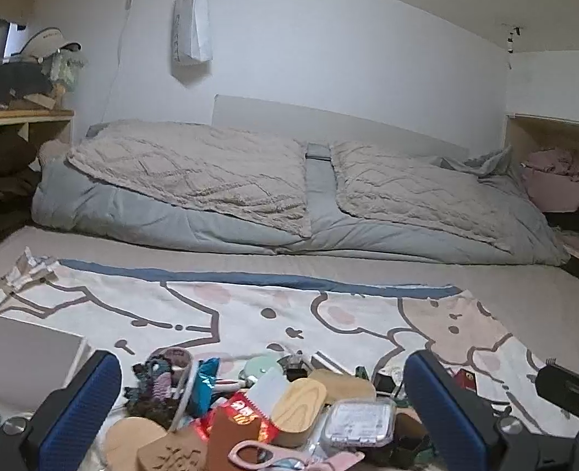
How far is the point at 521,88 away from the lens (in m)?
1.26

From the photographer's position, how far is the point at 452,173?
1.22m

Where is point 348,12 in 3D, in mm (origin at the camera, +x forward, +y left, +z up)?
(1135, -253, 892)

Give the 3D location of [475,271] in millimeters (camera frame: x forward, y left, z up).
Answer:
(954, -590, -103)

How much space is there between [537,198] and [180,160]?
1.48 m

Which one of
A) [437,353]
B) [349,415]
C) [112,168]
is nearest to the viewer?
[349,415]

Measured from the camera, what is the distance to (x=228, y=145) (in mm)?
1030

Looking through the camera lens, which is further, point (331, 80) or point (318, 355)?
point (331, 80)

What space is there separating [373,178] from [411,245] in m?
0.24

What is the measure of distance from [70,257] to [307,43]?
1.09m

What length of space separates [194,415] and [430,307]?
1.737 ft

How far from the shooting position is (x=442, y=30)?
1.22 m

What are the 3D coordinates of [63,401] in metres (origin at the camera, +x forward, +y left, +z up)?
(0.069, 0.062, -0.045)

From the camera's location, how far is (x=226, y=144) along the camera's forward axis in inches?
40.48

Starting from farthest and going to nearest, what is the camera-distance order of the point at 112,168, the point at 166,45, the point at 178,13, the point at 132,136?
1. the point at 166,45
2. the point at 178,13
3. the point at 132,136
4. the point at 112,168

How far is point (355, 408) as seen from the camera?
1.069 ft

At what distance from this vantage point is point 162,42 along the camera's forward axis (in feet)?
3.45

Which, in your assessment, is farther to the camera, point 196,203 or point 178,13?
point 178,13

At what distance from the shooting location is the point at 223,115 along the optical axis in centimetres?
118.5

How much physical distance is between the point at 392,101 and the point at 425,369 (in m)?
1.39

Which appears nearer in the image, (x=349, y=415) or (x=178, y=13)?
(x=349, y=415)

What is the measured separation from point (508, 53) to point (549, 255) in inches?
40.78

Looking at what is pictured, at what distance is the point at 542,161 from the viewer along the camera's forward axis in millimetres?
1224
